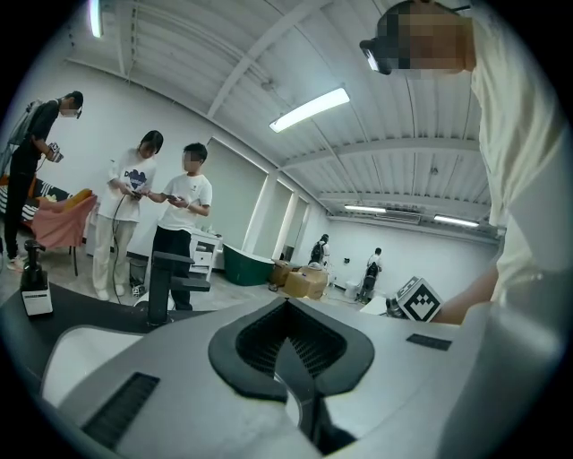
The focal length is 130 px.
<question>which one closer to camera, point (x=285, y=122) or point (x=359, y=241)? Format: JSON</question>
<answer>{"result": "point (x=285, y=122)"}</answer>
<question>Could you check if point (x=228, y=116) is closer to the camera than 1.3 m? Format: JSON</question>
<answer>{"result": false}</answer>
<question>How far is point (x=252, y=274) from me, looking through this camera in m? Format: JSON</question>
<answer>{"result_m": 2.66}</answer>
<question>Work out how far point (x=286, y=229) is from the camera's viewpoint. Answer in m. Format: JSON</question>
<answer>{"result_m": 4.09}</answer>
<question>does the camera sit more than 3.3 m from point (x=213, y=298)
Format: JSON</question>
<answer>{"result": false}</answer>
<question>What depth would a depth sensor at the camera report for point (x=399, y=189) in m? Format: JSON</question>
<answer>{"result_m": 2.63}</answer>
